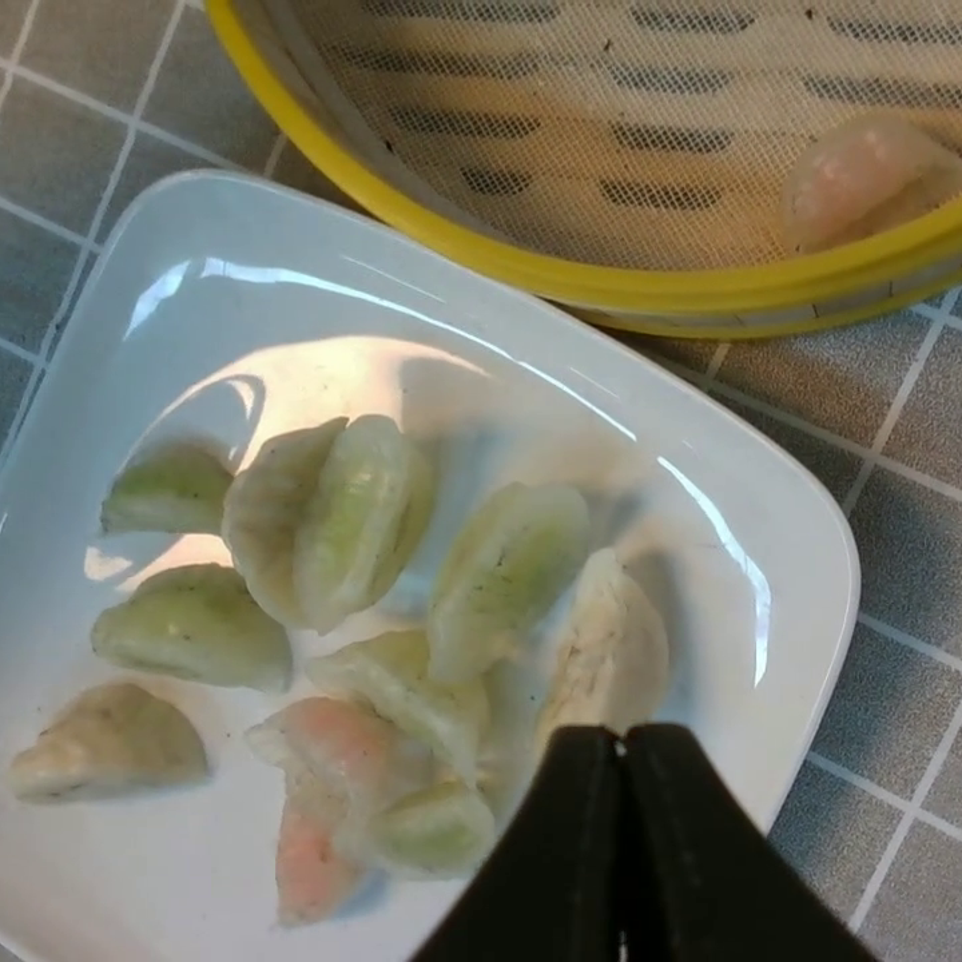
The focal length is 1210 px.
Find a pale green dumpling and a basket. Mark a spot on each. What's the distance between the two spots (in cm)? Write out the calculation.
Pale green dumpling: at (520, 545), depth: about 31.5 cm
Basket: at (568, 135), depth: about 31.7 cm
Offset across the image: about 10.8 cm
Depth offset = 31.7 - 31.5 = 0.2 cm
Straight-line distance = sqrt(offset across the image^2 + depth offset^2) = sqrt(10.8^2 + 0.2^2) = 10.8 cm
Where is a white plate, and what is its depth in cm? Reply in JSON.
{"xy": [270, 318], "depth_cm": 36.1}
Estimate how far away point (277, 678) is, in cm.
35.6
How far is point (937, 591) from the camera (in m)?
0.32
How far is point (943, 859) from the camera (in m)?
0.32
